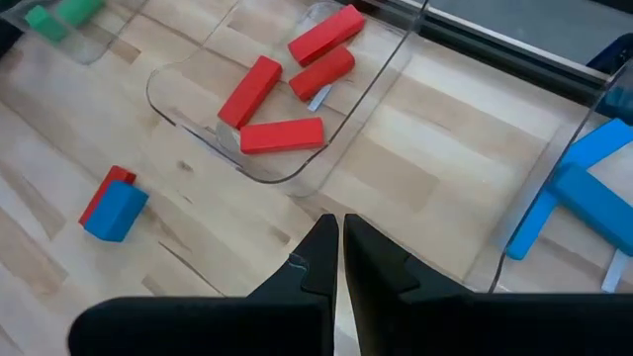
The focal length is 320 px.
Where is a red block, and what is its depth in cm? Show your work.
Location: (255, 85)
Opposite edges: (227, 124), (273, 62)
Apparent size = √((273 − 227)² + (124 − 62)²) = 77 px
Actual size ≈ 8.9 cm
Depth = focal length × actual size ÷ apparent size = 320 × 8.9 ÷ 77 = 37.0 cm
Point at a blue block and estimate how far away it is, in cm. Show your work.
Location: (109, 223)
Opposite edges: (99, 239), (132, 186)
Apparent size = √((132 − 99)² + (239 − 186)²) = 62 px
Actual size ≈ 6.3 cm
Depth = focal length × actual size ÷ apparent size = 320 × 6.3 ÷ 62 = 32.5 cm
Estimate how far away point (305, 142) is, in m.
0.339
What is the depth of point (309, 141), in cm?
33.8
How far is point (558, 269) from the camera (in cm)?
28.3
